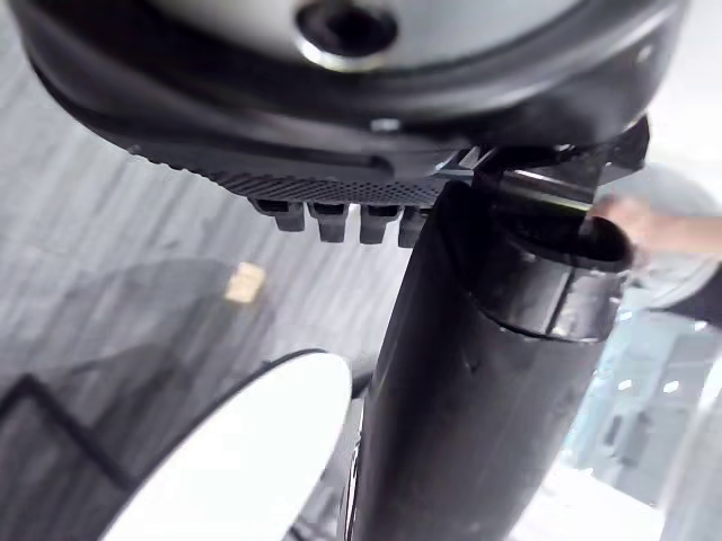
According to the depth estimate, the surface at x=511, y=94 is 42 mm from the camera.
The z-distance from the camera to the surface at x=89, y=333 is 705 mm.
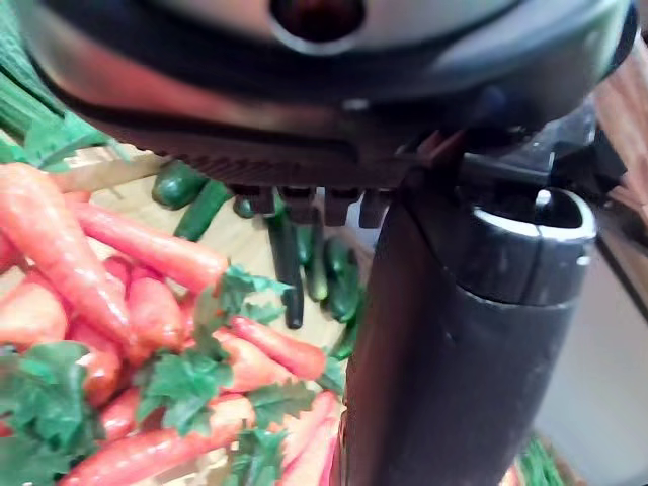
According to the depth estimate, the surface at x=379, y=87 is 42 mm from the camera.
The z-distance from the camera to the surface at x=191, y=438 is 213 mm.
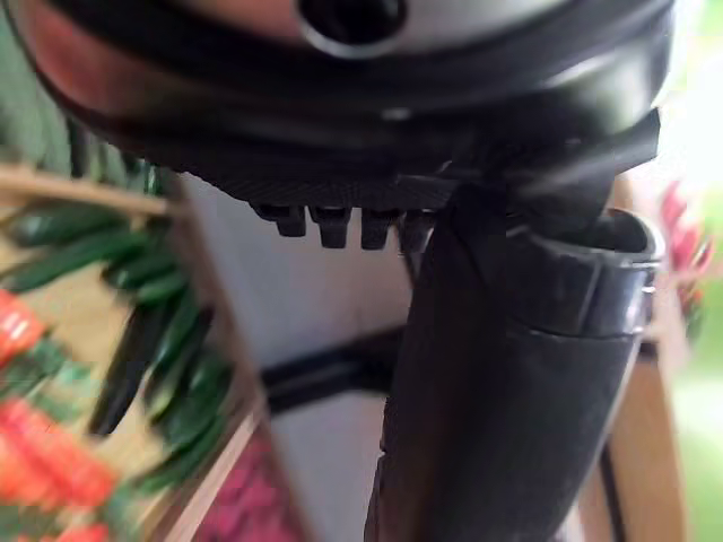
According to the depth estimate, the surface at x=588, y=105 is 43 mm from the camera.
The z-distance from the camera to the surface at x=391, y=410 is 75 mm.
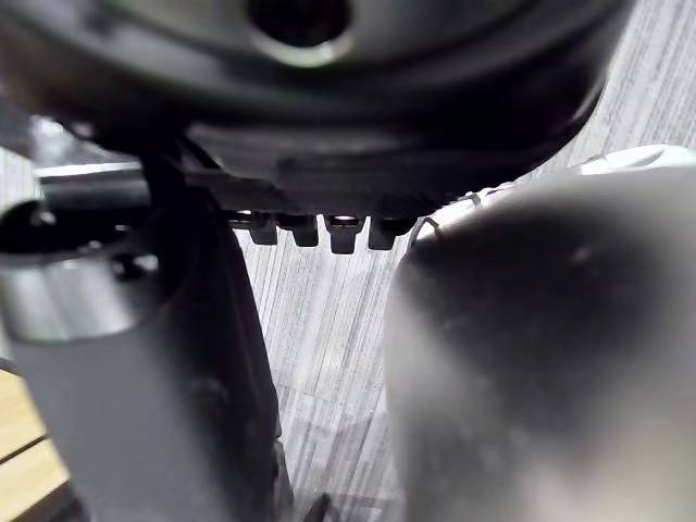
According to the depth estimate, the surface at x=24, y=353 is 45 mm from the camera.
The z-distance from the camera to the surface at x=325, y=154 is 54 mm.
